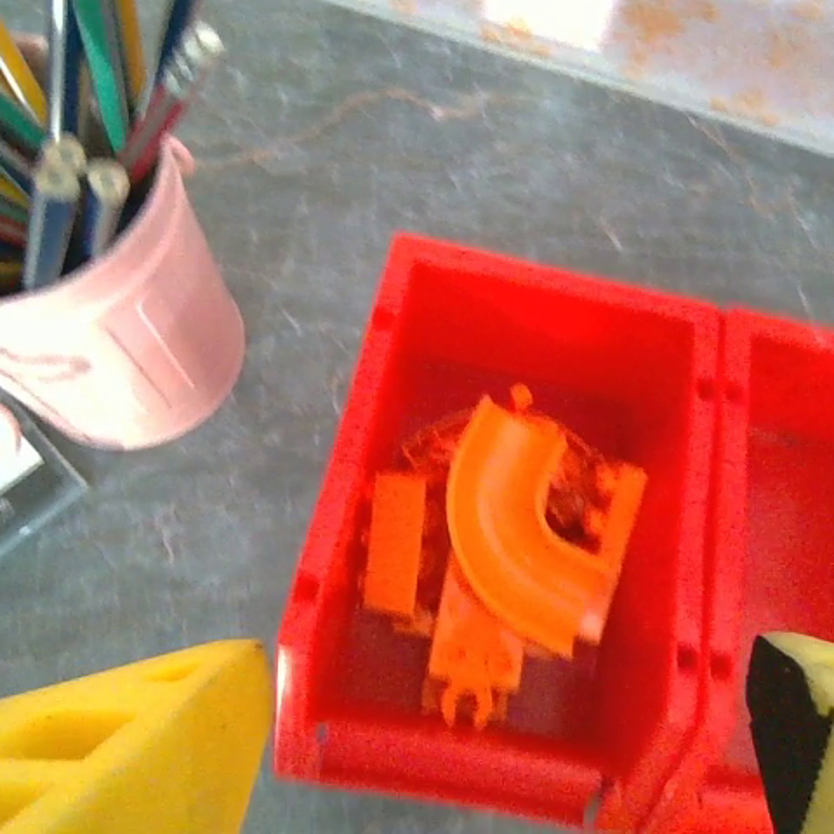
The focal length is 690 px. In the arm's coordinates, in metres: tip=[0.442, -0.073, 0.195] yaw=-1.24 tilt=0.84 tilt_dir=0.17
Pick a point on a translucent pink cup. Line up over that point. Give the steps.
Translucent pink cup: pixel (124, 351)
Where the gripper would land: (422, 683)
Offset right in the picture: about -0.103 m
Offset up in the picture: about 0.098 m
Picture right, in the arm's axes = (cos(yaw), sin(yaw)) = (cos(-1.24), sin(-1.24)) = (0.325, -0.946)
Picture up, in the arm's axes = (-sin(yaw), cos(yaw)) = (0.946, 0.325)
Move = offset right * picture right + offset up * picture up = -0.103 * (0.325, -0.946) + 0.098 * (0.946, 0.325) = (0.059, 0.129) m
Goal = tip + move = (0.442, -0.073) + (0.059, 0.129) = (0.501, 0.056) m
Length of the move = sqrt(0.059^2 + 0.129^2) = 0.142 m
Lined up already (within 0.02 m)? 0.142 >= 0.02, so no
